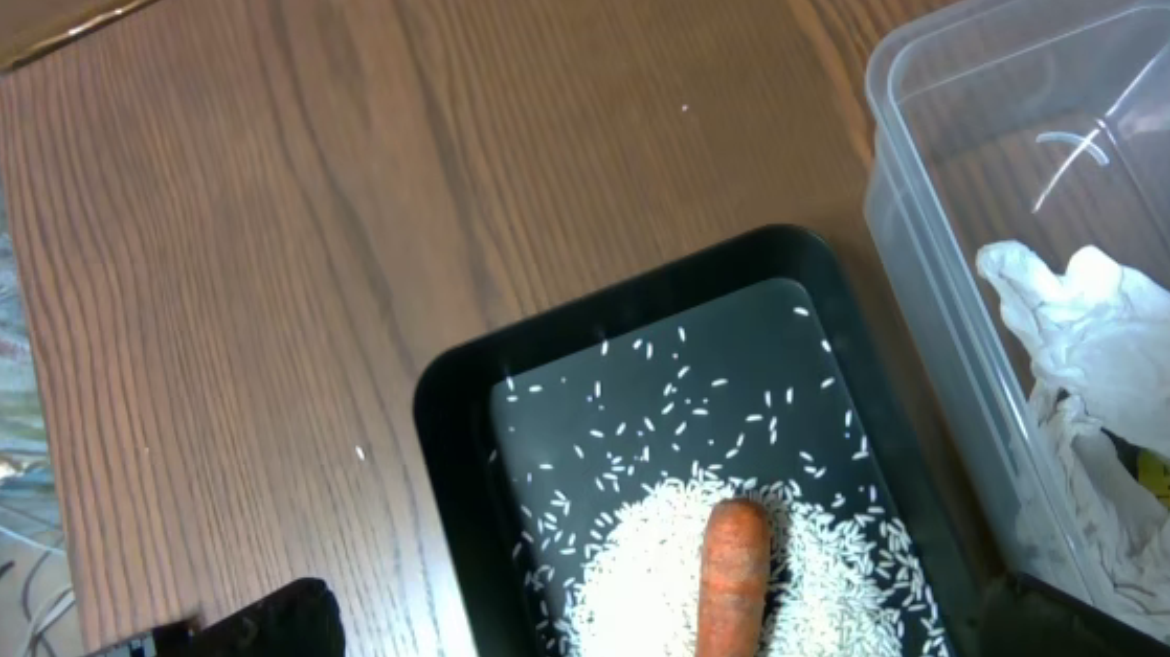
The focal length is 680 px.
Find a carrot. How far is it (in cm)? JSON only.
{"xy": [735, 557], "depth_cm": 26.6}
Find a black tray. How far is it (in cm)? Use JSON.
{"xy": [497, 427], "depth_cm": 31.9}
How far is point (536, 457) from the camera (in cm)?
31.4
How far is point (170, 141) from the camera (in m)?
0.381
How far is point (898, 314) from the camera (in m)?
0.302
